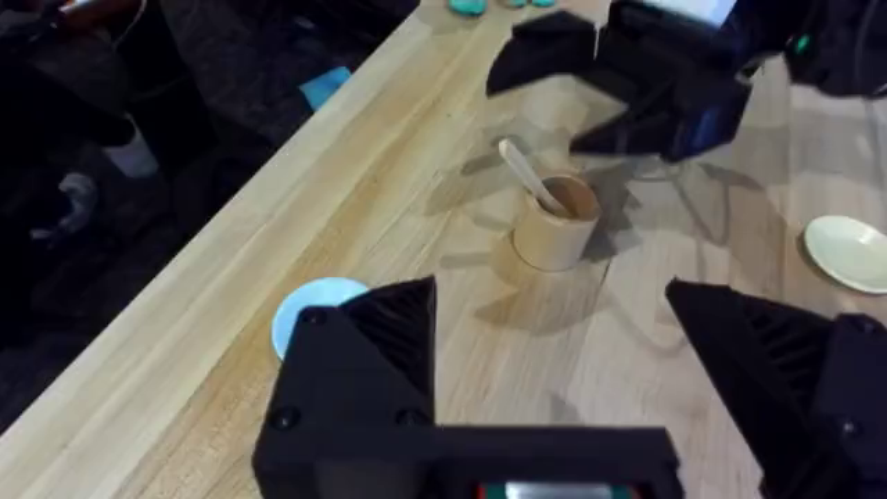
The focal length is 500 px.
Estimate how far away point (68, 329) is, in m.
1.21
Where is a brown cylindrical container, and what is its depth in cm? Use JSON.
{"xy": [552, 234], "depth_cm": 37.6}
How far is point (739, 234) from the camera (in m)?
0.44
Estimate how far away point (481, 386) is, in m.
0.35
